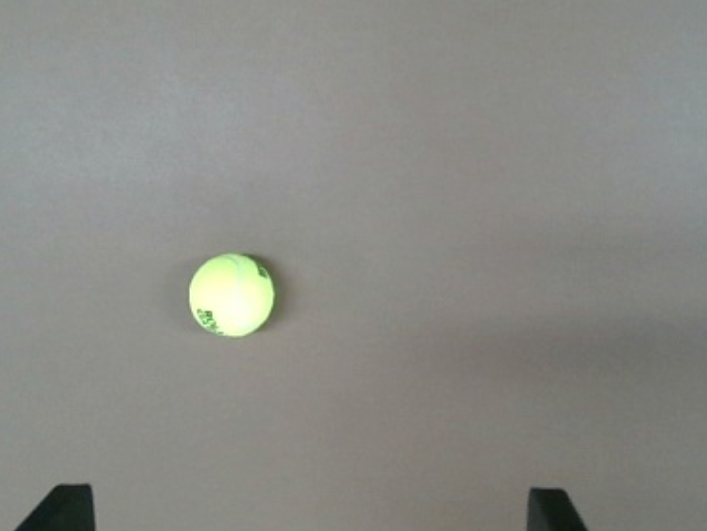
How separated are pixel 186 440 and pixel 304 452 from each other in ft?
0.35

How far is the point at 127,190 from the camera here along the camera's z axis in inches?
24.86

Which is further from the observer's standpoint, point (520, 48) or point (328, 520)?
point (328, 520)

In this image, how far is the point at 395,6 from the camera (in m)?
0.61

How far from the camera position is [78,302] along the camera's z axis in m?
0.65

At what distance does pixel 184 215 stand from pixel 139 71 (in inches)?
5.01

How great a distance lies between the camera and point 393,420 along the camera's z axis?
64.9 cm

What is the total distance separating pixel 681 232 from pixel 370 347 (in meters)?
0.28

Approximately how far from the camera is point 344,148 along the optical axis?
62.1 centimetres

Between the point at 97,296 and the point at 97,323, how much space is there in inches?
0.93

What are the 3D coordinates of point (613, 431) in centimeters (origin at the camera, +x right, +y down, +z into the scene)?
(22.7, 14.5, 64.3)

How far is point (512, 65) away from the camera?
0.61 metres

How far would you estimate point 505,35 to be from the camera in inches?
23.87

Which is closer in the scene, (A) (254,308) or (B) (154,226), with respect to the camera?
(A) (254,308)

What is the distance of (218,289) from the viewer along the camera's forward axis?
1.919 feet

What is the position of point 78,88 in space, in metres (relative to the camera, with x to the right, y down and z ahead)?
(-0.234, -0.151, 0.622)

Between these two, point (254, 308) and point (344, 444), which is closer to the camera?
point (254, 308)

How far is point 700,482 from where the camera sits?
0.65 metres

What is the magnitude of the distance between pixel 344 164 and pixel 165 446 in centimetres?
29.7

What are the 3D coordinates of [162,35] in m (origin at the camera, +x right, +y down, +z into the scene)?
(-0.161, -0.194, 0.614)

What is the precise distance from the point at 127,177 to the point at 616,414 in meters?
0.47
